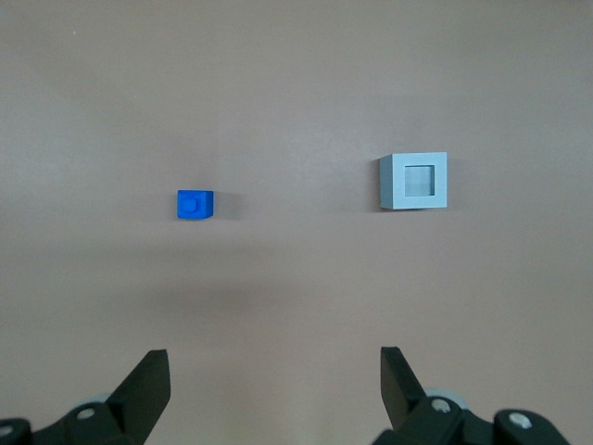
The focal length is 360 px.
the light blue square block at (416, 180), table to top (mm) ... 85
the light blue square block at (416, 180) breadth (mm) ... 110
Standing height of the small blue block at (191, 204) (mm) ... 70
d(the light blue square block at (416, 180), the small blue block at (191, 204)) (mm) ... 368
